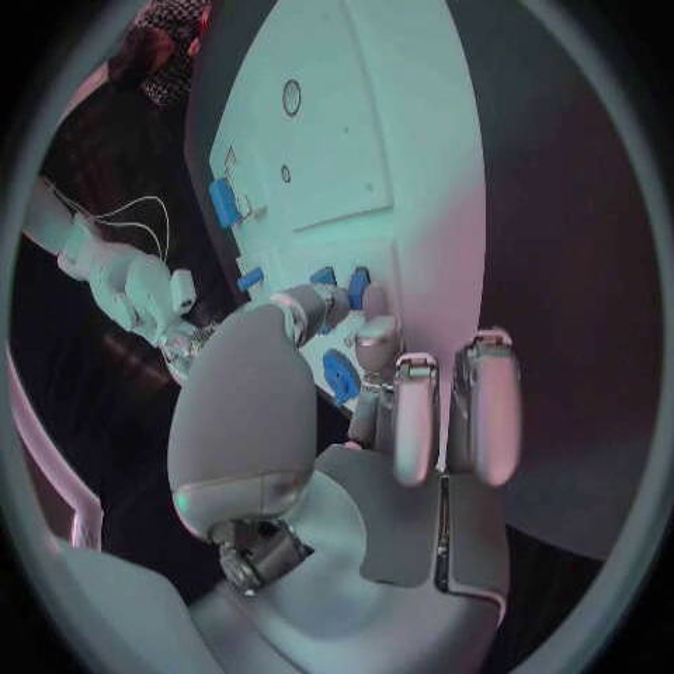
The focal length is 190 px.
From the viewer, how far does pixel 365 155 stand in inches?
3.46

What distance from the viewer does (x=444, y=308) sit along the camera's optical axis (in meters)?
0.106

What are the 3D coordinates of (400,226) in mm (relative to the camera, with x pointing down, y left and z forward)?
(-52, -36, 102)

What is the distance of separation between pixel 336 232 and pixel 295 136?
6.9 centimetres

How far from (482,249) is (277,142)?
0.166m

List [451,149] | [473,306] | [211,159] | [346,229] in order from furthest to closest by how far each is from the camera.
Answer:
[211,159] > [346,229] > [473,306] > [451,149]

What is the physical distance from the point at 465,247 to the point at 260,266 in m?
0.267

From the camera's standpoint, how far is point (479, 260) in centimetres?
8.0

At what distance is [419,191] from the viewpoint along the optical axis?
0.085 meters

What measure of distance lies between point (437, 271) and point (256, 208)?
0.191m

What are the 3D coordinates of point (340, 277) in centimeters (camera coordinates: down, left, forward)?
(-3.8, 0.0, 15.1)

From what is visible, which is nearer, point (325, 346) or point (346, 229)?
point (346, 229)

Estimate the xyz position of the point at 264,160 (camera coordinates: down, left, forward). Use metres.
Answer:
(-0.138, 0.074, 0.147)

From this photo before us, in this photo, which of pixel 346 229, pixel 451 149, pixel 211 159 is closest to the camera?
pixel 451 149

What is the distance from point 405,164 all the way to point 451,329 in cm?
8.3

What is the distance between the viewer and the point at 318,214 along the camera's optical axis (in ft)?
0.439

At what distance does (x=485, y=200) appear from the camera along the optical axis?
6.5 cm

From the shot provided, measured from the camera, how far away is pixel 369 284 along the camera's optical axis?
0.414 feet

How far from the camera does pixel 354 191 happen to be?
10.4 cm

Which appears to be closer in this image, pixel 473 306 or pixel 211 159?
pixel 473 306

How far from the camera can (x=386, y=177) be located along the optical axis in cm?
9.0

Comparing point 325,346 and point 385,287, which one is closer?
point 385,287

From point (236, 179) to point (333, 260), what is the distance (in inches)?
6.09
